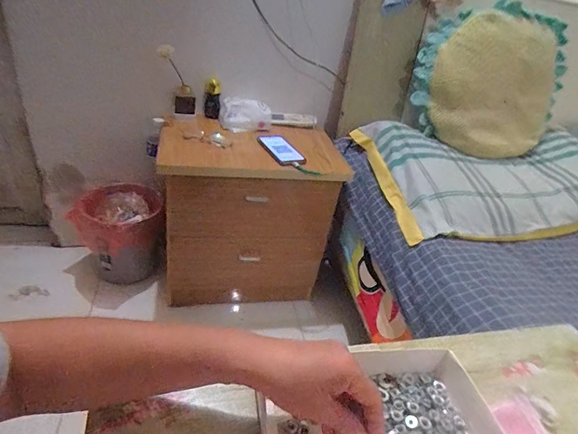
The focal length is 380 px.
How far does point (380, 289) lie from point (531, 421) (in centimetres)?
46.1

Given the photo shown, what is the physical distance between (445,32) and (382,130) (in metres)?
0.387

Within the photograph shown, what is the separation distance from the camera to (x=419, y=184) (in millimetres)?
861

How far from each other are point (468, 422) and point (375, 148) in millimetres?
716

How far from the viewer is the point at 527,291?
0.716m

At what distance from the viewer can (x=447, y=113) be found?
1022 millimetres

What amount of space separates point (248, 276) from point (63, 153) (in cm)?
67.5

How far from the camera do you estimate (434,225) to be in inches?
31.52

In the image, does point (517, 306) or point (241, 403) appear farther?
point (517, 306)

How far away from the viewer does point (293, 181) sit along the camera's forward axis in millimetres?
889

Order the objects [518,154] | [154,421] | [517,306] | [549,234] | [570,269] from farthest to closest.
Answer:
[518,154] → [549,234] → [570,269] → [517,306] → [154,421]

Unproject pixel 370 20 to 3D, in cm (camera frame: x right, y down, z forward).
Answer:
(25.2, -60.9, 118.1)

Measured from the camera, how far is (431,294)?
70.4cm

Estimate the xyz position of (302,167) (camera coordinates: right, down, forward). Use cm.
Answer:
(3.1, -11.4, 87.8)

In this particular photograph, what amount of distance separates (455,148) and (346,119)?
0.299m

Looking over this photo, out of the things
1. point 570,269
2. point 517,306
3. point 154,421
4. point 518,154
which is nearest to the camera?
point 154,421

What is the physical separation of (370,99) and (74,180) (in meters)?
0.911

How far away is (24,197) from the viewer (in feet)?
3.960

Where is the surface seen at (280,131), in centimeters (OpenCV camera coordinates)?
(-2.2, -23.0, 102.9)

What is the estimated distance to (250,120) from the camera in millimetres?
1009

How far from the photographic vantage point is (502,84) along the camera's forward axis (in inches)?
41.96

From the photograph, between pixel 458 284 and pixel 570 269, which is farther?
pixel 570 269

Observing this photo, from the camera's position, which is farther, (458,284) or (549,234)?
(549,234)
